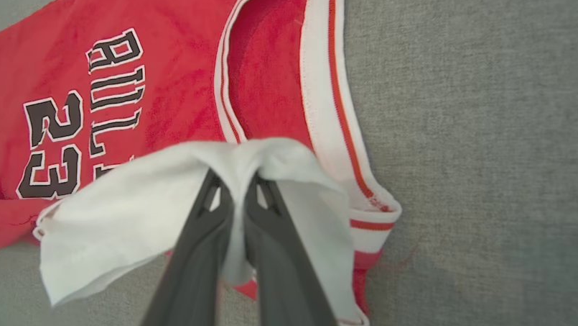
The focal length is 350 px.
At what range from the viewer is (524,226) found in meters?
0.144

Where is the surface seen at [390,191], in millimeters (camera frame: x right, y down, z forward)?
(42, 12, 162)

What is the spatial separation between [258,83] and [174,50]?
67 mm

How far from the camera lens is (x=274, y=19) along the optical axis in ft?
0.611

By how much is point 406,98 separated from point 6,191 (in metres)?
0.346

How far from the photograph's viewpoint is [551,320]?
5.52 inches

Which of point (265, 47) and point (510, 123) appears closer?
point (510, 123)

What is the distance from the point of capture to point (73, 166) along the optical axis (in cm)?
24.8

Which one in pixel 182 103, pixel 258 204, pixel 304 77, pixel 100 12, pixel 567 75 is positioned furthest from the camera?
pixel 100 12

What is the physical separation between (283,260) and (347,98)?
0.373 ft

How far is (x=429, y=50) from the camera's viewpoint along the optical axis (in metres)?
0.160

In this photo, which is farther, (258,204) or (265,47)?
(265,47)

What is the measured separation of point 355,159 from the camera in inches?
6.55

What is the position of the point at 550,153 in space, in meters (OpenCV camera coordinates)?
(0.092, -0.004, 0.142)

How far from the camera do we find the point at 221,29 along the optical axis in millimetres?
194

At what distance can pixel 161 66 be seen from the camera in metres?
0.213

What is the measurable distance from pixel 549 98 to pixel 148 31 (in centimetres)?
21.5

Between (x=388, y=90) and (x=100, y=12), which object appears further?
(x=100, y=12)

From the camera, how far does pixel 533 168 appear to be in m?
0.144

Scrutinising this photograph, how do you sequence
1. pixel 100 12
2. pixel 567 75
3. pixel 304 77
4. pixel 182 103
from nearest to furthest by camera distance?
pixel 567 75 < pixel 304 77 < pixel 182 103 < pixel 100 12

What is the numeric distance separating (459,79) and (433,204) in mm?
52

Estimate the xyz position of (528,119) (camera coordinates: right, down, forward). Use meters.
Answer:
(0.087, -0.016, 0.145)
